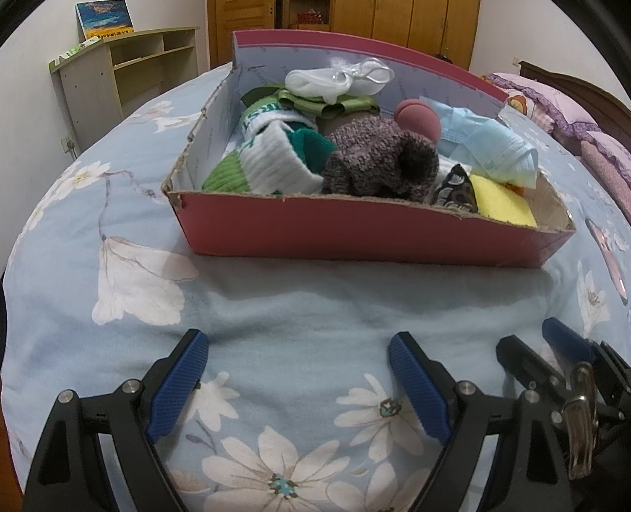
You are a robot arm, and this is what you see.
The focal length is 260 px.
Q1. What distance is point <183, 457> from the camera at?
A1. About 65 mm.

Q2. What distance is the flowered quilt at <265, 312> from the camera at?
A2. About 111 mm.

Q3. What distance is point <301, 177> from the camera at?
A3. About 101 mm.

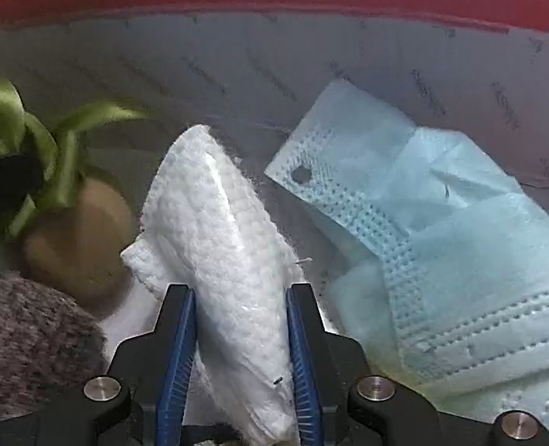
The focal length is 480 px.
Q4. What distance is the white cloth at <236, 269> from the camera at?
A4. About 114 mm.

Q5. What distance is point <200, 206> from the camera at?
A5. About 119 mm.

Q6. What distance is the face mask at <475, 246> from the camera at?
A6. About 100 mm.

